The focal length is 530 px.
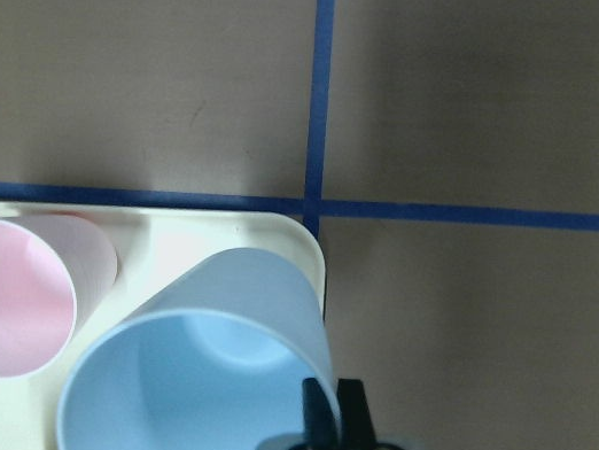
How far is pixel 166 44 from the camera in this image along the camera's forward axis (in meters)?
0.299

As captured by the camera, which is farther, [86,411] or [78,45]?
[78,45]

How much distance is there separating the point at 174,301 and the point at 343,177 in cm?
18.0

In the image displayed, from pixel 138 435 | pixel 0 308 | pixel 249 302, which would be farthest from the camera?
pixel 0 308

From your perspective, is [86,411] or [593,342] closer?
[86,411]

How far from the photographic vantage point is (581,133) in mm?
305

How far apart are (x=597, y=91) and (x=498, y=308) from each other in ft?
0.449

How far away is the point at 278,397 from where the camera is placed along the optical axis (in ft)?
0.655

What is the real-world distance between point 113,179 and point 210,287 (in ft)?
0.590

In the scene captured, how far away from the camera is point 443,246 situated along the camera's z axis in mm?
316

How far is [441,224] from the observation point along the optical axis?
314mm

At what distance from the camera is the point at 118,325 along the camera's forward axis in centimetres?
14.6

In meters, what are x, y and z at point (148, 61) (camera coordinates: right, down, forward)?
(-0.085, -0.093, 0.300)

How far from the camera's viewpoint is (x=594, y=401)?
1.089 feet

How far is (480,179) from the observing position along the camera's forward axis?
12.19 inches

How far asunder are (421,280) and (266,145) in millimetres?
123

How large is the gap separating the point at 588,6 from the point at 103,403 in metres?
0.310

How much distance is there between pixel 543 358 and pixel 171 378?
0.238 metres

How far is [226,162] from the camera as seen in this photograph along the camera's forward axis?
12.18 inches

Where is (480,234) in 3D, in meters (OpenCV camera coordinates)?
(0.107, 0.006, 0.315)

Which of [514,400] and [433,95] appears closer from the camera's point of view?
[433,95]

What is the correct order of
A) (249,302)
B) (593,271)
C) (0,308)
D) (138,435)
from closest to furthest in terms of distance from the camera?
(249,302) < (138,435) < (0,308) < (593,271)

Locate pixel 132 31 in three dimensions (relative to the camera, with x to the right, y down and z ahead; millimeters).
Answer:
(-94, -108, 298)
